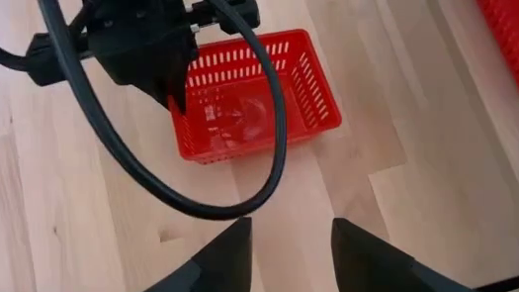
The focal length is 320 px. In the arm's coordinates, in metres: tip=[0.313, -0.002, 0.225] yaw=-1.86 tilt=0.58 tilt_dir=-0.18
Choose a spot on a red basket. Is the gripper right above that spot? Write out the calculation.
Red basket: at (224, 129)
Spot straight below the gripper: (287, 245)
Error right in the image ≈ -0.070 m
Error up in the image ≈ 0.126 m
Image right, in the arm's axes = (cos(yaw), sin(yaw)) = (cos(-1.86), sin(-1.86)) = (-0.285, -0.958)
Image up, in the arm's axes = (-sin(yaw), cos(yaw)) = (0.958, -0.285)
Move = error right × image right + error up × image up = -0.070 × (-0.285, -0.958) + 0.126 × (0.958, -0.285) = (0.141, 0.031) m
Target = tip + move = (0.313, -0.002) + (0.141, 0.031) = (0.454, 0.029) m
Distance to move = √(0.141² + 0.031²) = 0.144 m
Lined up (within 0.02 m)? 0.144 ≥ 0.02, so no
